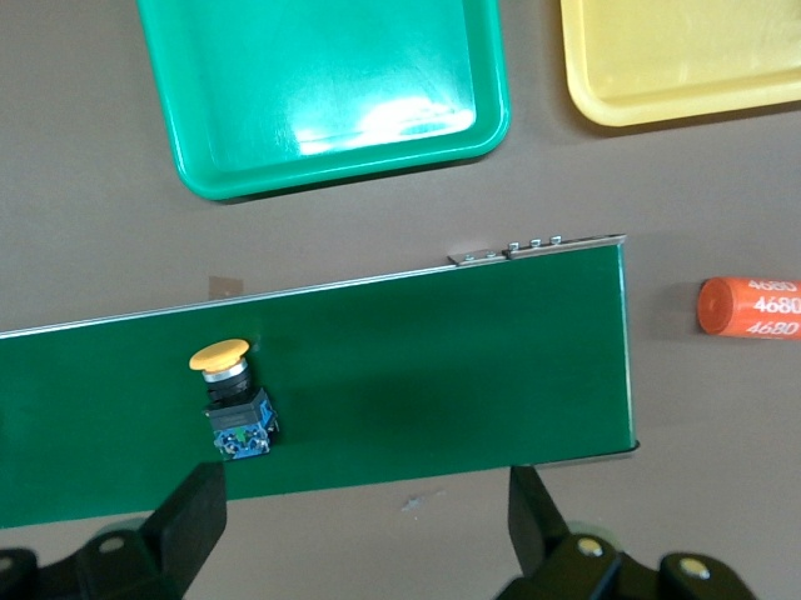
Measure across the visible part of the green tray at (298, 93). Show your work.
Actual span ≈ 25.4 cm
Opposite edges: (162, 100), (507, 100)
Apparent span = 507 − 162 = 345 px
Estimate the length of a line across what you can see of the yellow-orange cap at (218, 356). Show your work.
Actual span ≈ 3.9 cm
Opposite edges: (189, 367), (247, 347)
Apparent span = √((247 − 189)² + (367 − 347)²) = 61 px
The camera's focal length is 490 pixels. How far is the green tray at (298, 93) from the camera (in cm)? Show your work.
Depth = focal length × actual span / apparent span = 490 × 25.4 / 345 = 36.1 cm
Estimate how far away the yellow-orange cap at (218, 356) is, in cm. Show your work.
Depth = focal length × actual span / apparent span = 490 × 3.9 / 61 = 31.3 cm
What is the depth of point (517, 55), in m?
0.363
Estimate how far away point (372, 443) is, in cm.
34.9
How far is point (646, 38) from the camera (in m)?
0.357
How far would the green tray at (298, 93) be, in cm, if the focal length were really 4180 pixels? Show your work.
Depth = focal length × actual span / apparent span = 4180 × 25.4 / 345 = 307.7 cm
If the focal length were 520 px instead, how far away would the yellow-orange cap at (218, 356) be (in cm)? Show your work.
Depth = focal length × actual span / apparent span = 520 × 3.9 / 61 = 33.2 cm
